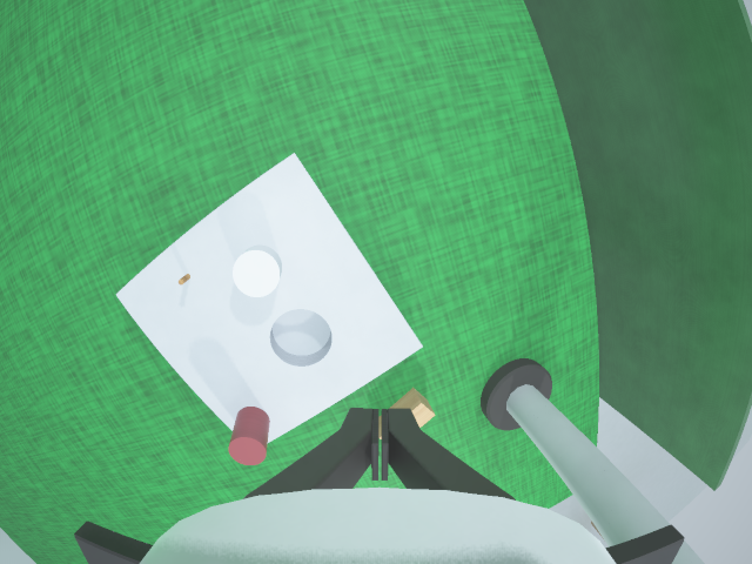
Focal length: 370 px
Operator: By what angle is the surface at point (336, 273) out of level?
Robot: ~0 degrees
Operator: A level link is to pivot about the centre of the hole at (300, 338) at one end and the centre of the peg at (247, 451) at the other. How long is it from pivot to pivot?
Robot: ~10 centimeters
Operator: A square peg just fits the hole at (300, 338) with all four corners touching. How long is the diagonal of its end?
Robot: ~5 centimeters
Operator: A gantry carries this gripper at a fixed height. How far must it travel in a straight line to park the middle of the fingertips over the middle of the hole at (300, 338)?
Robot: ~5 centimeters
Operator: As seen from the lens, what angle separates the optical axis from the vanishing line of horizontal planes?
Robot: ~72 degrees
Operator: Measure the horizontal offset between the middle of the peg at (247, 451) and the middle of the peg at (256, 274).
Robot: ~15 centimeters
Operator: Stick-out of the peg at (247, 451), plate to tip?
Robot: ~5 centimeters
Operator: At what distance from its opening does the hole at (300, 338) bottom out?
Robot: ~2 centimeters
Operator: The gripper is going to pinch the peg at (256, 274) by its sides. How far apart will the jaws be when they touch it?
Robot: ~4 centimeters
